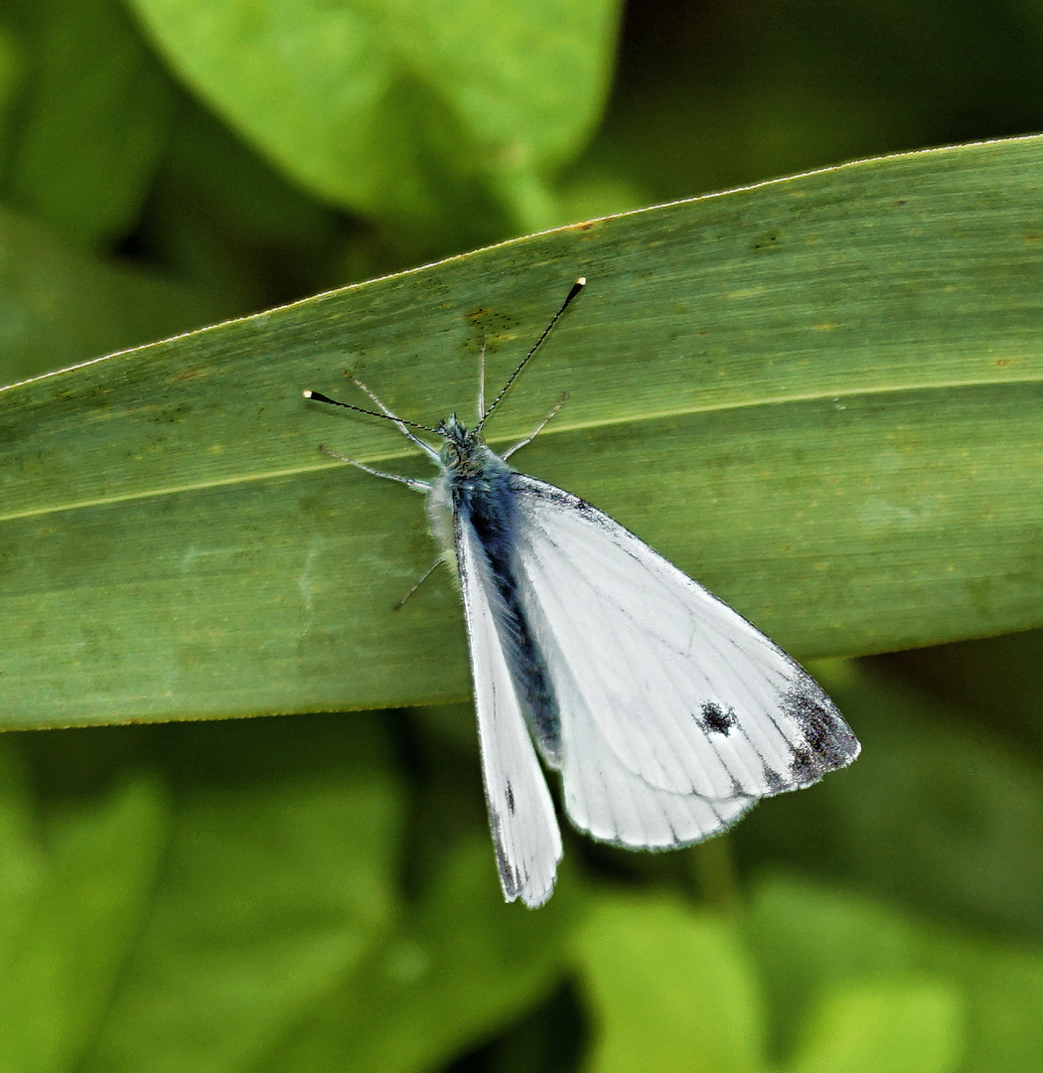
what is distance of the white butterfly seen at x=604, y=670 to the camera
It's roughly 7.8cm from the lens.
